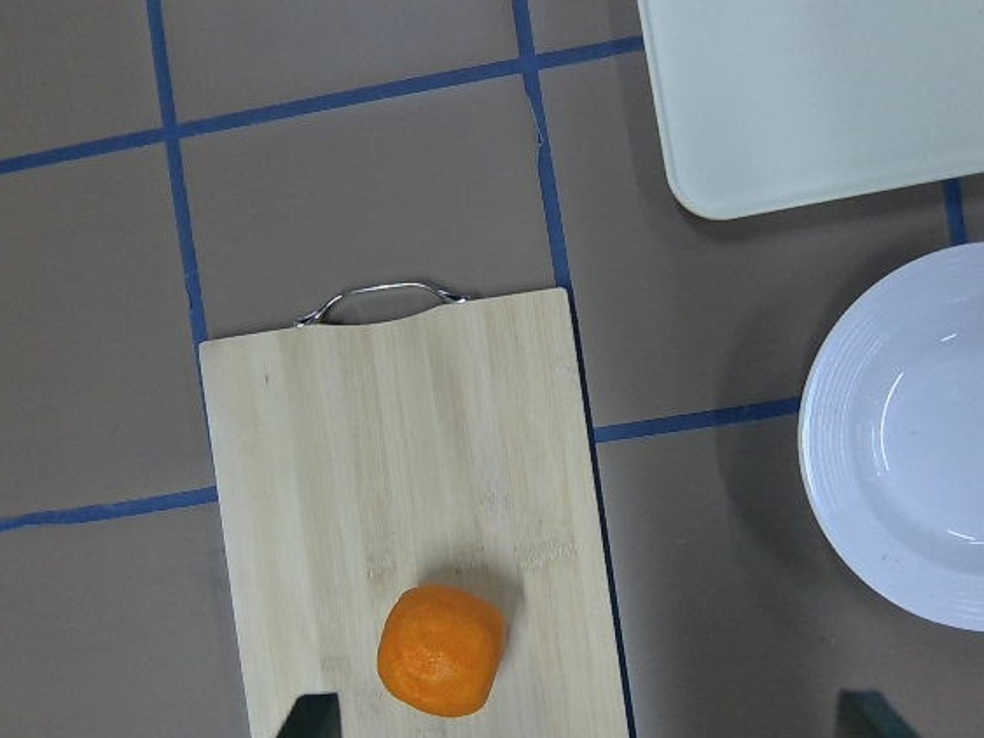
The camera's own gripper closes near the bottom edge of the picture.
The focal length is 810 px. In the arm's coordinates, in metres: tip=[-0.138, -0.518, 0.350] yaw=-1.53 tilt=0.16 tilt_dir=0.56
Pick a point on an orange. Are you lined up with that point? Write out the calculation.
Orange: at (441, 646)
Where the gripper would land: (590, 529)
Offset right in the image ≈ -0.082 m
Offset up in the image ≈ -0.056 m
Image right, in the arm's axes = (cos(yaw), sin(yaw)) = (cos(-1.53), sin(-1.53)) = (0.041, -0.999)
Image up, in the arm's axes = (-sin(yaw), cos(yaw)) = (0.999, 0.041)
Move = offset right * image right + offset up * image up = -0.082 * (0.041, -0.999) + (-0.056) * (0.999, 0.041) = (-0.059, 0.080) m
Target = tip + move = (-0.138, -0.518) + (-0.059, 0.080) = (-0.197, -0.438) m
Distance to move = sqrt((-0.059)^2 + 0.080^2) = 0.099 m
Lined up (within 0.02 m)? 0.099 >= 0.02, so no
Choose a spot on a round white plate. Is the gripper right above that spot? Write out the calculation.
Round white plate: at (935, 432)
Where the gripper would land: (590, 529)
Offset right in the image ≈ 0.209 m
Offset up in the image ≈ 0.056 m
Image right, in the arm's axes = (cos(yaw), sin(yaw)) = (cos(-1.53), sin(-1.53)) = (0.041, -0.999)
Image up, in the arm's axes = (-sin(yaw), cos(yaw)) = (0.999, 0.041)
Move = offset right * image right + offset up * image up = 0.209 * (0.041, -0.999) + 0.056 * (0.999, 0.041) = (0.065, -0.206) m
Target = tip + move = (-0.138, -0.518) + (0.065, -0.206) = (-0.073, -0.724) m
Distance to move = sqrt(0.065^2 + (-0.206)^2) = 0.216 m
Lined up (within 0.02 m)? 0.216 >= 0.02, so no
